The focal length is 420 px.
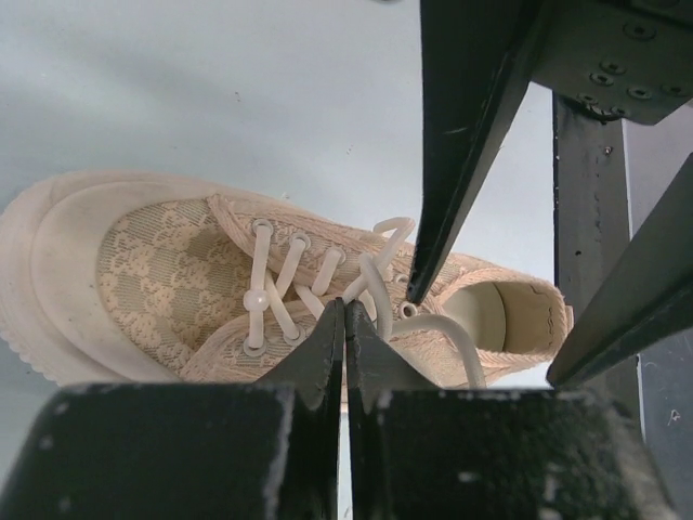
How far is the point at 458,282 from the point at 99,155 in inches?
6.78

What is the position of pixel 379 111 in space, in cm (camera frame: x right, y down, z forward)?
(2.0, -10.2, 28.3)

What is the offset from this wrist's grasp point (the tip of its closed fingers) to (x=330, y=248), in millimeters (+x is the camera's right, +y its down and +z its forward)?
(-6, -24, 29)

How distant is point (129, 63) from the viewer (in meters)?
0.202

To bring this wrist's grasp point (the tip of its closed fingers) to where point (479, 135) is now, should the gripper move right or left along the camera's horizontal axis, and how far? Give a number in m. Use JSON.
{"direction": "right", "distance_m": 0.030}

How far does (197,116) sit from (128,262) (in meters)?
0.103

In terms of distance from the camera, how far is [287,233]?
17.4cm

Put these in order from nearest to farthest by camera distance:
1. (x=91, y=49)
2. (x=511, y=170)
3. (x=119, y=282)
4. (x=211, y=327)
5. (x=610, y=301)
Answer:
(x=610, y=301) < (x=119, y=282) < (x=211, y=327) < (x=91, y=49) < (x=511, y=170)

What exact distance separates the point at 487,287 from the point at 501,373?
5.5 cm

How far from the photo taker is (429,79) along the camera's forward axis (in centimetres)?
8.9

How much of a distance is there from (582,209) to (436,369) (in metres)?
0.297

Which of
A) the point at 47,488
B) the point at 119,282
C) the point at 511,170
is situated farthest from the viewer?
the point at 511,170

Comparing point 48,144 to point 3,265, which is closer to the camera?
point 3,265

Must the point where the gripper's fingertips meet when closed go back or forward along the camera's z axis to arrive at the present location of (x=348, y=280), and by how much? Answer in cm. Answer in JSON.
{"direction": "forward", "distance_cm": 2.6}

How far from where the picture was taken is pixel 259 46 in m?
0.241

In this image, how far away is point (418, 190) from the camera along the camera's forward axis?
290mm

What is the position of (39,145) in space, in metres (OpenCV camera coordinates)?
(-0.131, -0.050, 0.177)

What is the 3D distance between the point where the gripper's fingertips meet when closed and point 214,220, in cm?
6.3

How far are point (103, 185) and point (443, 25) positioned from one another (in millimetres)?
121

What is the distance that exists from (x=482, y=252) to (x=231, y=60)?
8.33 inches

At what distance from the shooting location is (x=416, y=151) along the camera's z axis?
0.295 m

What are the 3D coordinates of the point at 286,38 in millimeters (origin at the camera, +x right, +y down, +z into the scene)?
(-38, -135, 253)

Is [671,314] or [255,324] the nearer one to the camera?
[671,314]

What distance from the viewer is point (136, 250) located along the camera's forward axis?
0.485ft

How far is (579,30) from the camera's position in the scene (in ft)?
0.329

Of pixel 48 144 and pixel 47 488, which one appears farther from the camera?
pixel 48 144

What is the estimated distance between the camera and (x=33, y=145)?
176 mm
